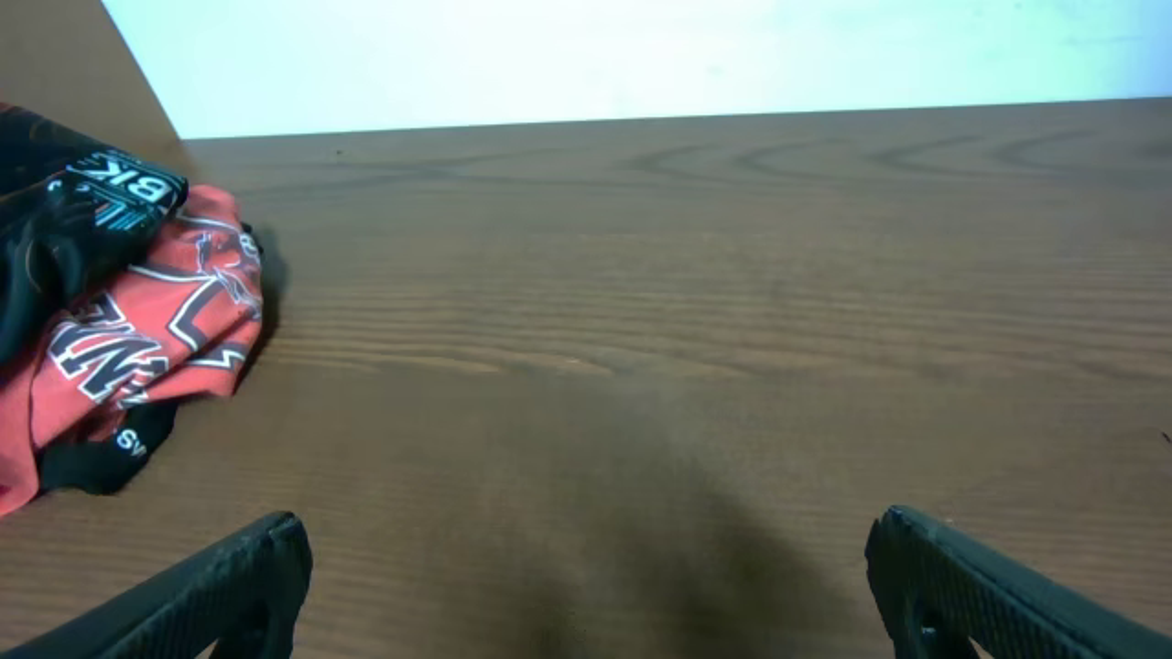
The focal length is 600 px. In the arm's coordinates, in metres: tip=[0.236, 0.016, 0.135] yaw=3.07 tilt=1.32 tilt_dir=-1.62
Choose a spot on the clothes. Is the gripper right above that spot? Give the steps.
Clothes: pixel (127, 313)
Where the gripper would land: below the image
Error right in the image ≈ -0.267 m
Error up in the image ≈ 0.204 m
Image right, in the arm's axes = (cos(yaw), sin(yaw)) = (cos(3.07), sin(3.07)) = (-0.997, 0.072)
Image up, in the arm's axes = (-sin(yaw), cos(yaw)) = (-0.072, -0.997)
Move = error right · image right + error up · image up = -0.267 · (-0.997, 0.072) + 0.204 · (-0.072, -0.997) = (0.252, -0.223) m
New position = tip + move = (0.236, 0.016) + (0.252, -0.223) = (0.488, -0.207) m
Distance to move = √(0.252² + (-0.223)²) = 0.337 m
Lined up (within 0.02 m)? 0.337 ≥ 0.02, so no
